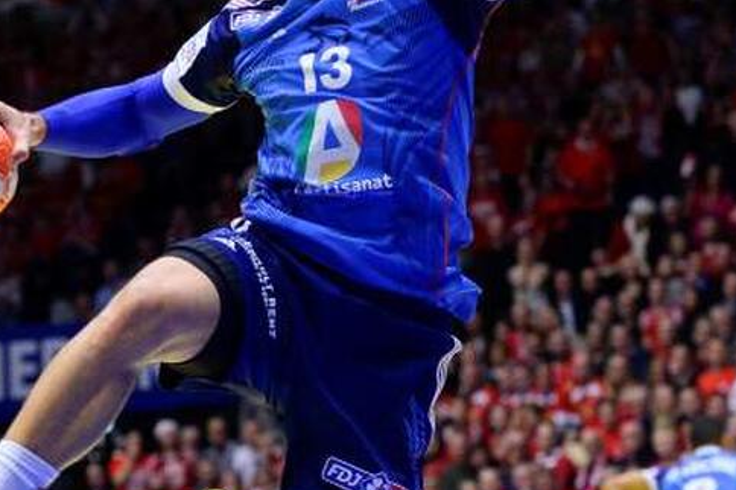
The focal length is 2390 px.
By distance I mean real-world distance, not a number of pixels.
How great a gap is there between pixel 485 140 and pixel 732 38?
2.97 metres

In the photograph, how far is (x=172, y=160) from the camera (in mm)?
29788

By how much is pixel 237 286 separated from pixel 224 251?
0.13 metres

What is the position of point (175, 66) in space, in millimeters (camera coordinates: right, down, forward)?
(-559, -520, 6993)

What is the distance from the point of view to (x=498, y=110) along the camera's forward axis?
1055 inches

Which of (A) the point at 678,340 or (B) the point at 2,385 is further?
(B) the point at 2,385

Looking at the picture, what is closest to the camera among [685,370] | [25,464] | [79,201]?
[25,464]

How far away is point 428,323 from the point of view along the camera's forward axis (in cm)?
644

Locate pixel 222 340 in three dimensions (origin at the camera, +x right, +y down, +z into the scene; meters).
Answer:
(-0.37, 0.24, 6.11)

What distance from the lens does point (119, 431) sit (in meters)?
27.5

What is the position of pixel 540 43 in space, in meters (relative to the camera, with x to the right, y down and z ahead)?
(1.98, -2.32, 27.45)

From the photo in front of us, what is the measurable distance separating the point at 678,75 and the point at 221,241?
65.0 ft

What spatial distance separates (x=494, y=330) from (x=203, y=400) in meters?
4.41

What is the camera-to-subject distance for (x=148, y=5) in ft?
102

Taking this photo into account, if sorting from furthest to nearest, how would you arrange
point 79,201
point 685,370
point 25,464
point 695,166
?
point 79,201 → point 695,166 → point 685,370 → point 25,464

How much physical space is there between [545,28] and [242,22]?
21.1m

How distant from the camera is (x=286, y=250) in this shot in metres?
6.33

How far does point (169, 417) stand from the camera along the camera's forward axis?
87.8 ft

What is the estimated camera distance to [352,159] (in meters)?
6.39

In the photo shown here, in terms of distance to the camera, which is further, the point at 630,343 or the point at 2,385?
the point at 2,385

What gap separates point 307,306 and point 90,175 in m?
23.8

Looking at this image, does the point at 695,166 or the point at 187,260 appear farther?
the point at 695,166

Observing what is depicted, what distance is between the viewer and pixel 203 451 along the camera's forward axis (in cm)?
2413
